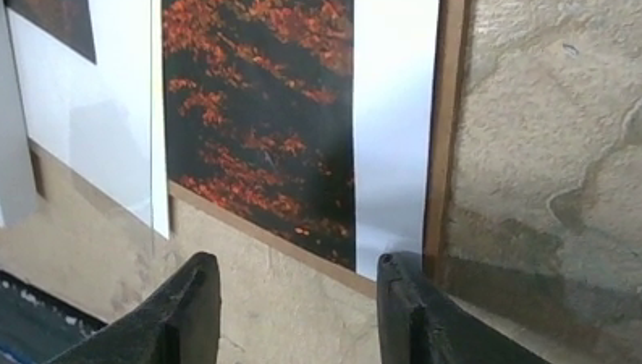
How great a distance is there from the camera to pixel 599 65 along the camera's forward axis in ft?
0.34

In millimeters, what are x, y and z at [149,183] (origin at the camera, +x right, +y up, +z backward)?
(-49, -1, -200)

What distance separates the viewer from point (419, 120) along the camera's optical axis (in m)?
0.13

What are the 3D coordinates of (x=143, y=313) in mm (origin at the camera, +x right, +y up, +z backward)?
(-28, -20, -107)

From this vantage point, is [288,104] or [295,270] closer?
[288,104]

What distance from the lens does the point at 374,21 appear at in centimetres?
12.1

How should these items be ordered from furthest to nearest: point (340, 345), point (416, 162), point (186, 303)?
point (340, 345) > point (416, 162) > point (186, 303)

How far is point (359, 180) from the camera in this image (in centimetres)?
14.4

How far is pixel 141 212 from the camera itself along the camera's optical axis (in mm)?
212

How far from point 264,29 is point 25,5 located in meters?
0.09

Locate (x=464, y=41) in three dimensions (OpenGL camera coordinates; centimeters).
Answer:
(2.3, 2.3, -11.5)

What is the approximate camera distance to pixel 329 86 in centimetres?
13.6

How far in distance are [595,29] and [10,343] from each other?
37.8 cm

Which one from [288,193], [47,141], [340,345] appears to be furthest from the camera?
[47,141]

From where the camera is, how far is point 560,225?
0.400ft

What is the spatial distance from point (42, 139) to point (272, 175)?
106 millimetres

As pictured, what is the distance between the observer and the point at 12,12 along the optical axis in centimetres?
19.7

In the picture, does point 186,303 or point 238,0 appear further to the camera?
point 238,0

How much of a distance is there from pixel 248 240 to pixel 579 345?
8.8 centimetres

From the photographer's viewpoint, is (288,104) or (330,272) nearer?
(288,104)

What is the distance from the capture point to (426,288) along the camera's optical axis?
118 millimetres

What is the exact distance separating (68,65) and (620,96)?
0.14 m

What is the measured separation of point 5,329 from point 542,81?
0.36 meters
